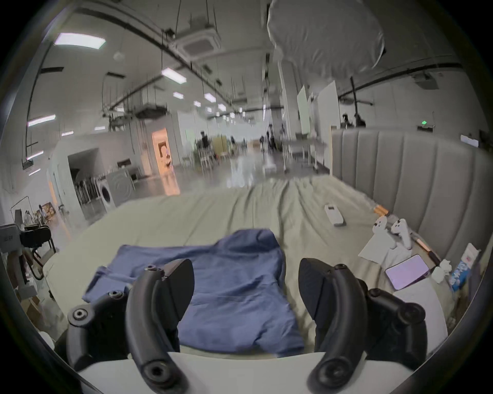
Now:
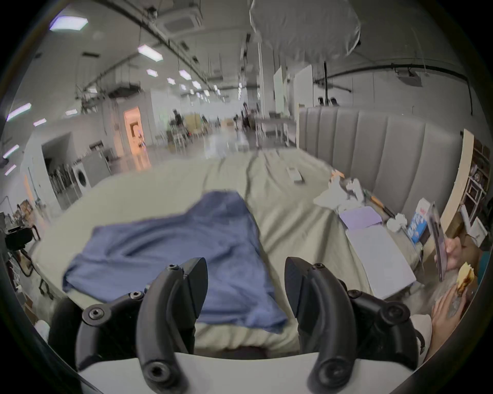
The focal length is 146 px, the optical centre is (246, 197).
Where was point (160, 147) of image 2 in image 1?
[187, 168]
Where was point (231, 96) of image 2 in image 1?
[257, 117]
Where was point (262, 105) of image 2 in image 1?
[287, 126]
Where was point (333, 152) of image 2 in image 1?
[374, 182]
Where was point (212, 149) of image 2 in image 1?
[239, 171]
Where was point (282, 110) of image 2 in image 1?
[309, 131]
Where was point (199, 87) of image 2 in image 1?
[225, 109]
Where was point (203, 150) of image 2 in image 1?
[230, 172]
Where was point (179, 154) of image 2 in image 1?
[205, 177]
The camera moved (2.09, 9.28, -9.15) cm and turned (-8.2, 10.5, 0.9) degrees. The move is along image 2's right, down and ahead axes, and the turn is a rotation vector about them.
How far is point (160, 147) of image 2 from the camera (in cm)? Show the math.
Match in image 1: (187, 168)
Lens distortion: too large to triangulate
Depth by eye ≈ 557.5 cm
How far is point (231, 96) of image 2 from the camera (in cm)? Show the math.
Match in image 1: (257, 117)
Lens distortion: too large to triangulate
Depth by eye ≈ 639.8 cm
